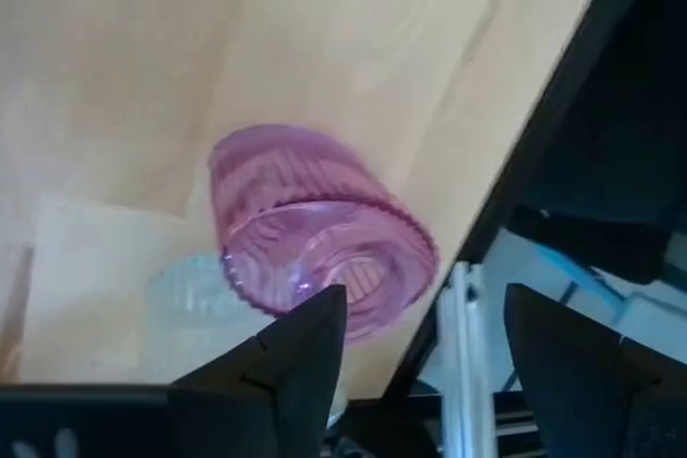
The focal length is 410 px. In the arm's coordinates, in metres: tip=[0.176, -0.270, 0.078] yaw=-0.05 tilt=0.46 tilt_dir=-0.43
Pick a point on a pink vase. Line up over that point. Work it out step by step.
Pink vase: at (322, 235)
Going straight down, the gripper lands at: (394, 260)
Gap right in the image: about -0.021 m
Gap up in the image: about 0.012 m
Image right, in the arm's axes = (cos(yaw), sin(yaw)) = (cos(-0.05), sin(-0.05)) = (0.999, -0.050)
Image up, in the arm's axes = (-sin(yaw), cos(yaw)) = (0.050, 0.999)
Move = gap right * image right + gap up * image up = -0.021 * (0.999, -0.050) + 0.012 * (0.050, 0.999) = (-0.020, 0.013) m
Goal = tip + move = (0.176, -0.270) + (-0.020, 0.013) = (0.156, -0.257) m
Length of the move = sqrt((-0.020)^2 + 0.013^2) = 0.024 m
Lined up before the move (within 0.02 m)? 0.024 >= 0.02, so no
